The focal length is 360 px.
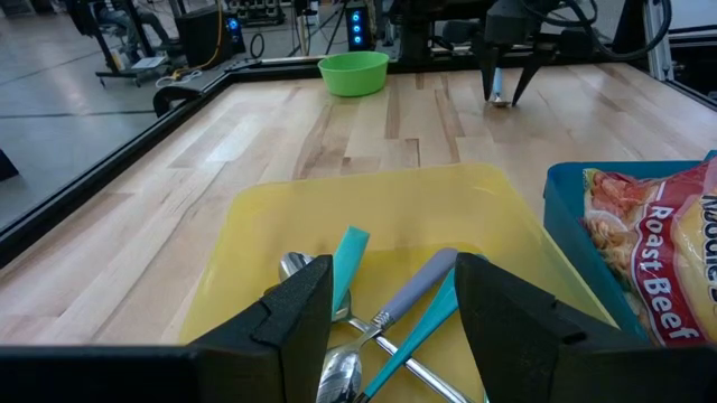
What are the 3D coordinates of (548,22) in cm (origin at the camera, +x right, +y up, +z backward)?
(21.6, 21.1, -41.5)

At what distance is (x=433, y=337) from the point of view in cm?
22.4

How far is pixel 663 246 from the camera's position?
168 mm

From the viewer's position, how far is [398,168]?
0.399 m

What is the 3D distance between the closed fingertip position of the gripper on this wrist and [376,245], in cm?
17.3

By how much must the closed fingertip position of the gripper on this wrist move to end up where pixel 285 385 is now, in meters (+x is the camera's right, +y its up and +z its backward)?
(-0.024, -0.013, 0.046)

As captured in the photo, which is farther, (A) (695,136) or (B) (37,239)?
(A) (695,136)

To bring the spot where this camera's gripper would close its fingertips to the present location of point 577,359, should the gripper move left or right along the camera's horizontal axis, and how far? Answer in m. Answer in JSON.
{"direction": "right", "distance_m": 0.022}

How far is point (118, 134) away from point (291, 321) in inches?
139.76

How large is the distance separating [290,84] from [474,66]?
344 millimetres

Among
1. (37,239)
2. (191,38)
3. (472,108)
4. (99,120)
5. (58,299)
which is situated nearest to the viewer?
(58,299)

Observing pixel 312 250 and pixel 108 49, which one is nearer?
pixel 312 250

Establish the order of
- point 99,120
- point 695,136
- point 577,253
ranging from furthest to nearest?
1. point 99,120
2. point 695,136
3. point 577,253

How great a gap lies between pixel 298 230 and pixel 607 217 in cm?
19.5

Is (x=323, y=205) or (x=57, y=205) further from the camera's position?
(x=57, y=205)

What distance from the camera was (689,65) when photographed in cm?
61.9

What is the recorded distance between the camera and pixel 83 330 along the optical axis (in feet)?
0.826

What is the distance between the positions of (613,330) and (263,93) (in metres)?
0.682

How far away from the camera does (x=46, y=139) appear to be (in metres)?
2.996

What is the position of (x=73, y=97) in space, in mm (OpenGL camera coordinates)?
(-3108, 1157, -3863)

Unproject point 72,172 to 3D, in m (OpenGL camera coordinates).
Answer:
(-1.993, 0.222, -2.469)

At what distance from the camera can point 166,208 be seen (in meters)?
0.373

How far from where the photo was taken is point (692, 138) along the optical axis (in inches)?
15.64

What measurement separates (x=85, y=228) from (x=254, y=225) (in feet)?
0.741

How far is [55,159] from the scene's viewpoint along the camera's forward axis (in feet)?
8.725

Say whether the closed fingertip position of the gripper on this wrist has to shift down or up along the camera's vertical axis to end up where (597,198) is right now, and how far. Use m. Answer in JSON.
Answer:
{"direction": "up", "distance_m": 0.023}

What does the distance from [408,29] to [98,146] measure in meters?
3.035
